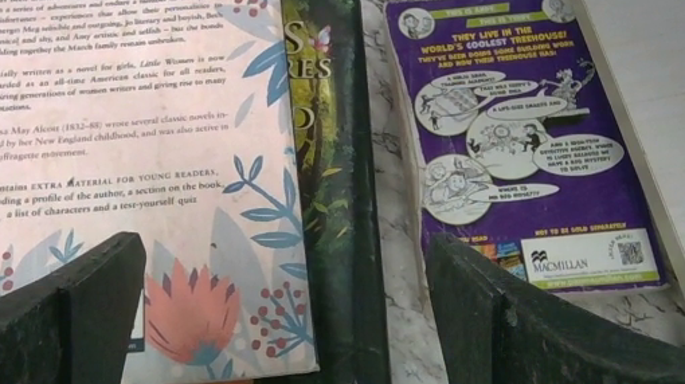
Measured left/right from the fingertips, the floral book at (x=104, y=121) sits 2.5 inches left.
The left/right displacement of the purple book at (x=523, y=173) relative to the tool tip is 5.2 inches right.
